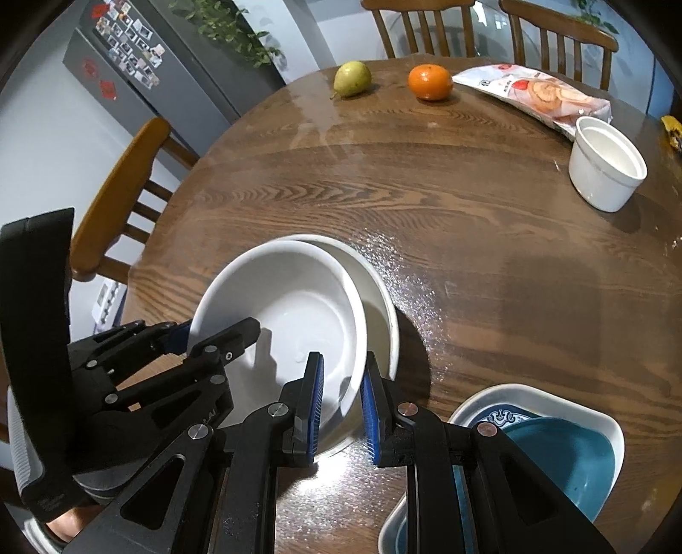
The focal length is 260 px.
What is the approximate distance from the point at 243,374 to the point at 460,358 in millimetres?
149

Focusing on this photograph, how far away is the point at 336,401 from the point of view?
13.8 cm

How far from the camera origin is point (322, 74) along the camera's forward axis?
43.1cm

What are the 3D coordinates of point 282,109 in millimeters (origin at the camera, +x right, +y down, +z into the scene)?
(-105, -339, 397)

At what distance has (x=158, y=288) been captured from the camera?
0.309m

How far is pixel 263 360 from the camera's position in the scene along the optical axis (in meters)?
0.173

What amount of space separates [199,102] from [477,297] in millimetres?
1284

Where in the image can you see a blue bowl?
(567,465)

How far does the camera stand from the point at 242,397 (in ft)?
0.521

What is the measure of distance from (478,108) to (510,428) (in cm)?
35.1

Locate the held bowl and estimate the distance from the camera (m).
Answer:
(286, 311), 0.173 m

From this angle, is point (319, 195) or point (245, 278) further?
point (319, 195)

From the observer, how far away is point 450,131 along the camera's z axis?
0.790 ft

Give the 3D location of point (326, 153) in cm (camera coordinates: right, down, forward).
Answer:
(-1.5, -16.8, 28.8)

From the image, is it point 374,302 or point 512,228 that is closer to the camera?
point 374,302

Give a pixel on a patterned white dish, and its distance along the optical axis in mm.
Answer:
(490, 396), 122 mm

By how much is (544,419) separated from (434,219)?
0.174 m

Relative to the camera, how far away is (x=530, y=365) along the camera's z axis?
0.139m

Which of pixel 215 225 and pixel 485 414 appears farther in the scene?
pixel 215 225

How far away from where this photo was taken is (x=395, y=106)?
0.955 ft
